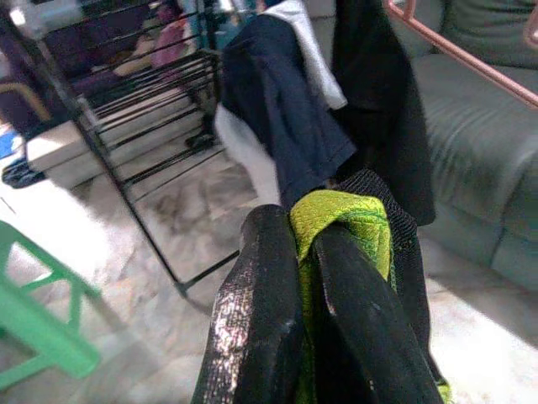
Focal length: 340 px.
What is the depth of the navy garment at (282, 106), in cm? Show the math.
Actual size: about 21.6 cm
Endpoints: (239, 35), (326, 179)
Size in pixels = sqrt((326 - 239)^2 + (179 - 35)^2) = 168 px
Distance = focal length * actual size / size in pixels = 340 * 21.6 / 168 = 43.7 cm
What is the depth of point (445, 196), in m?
0.714
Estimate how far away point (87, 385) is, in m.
0.804
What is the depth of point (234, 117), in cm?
51.2
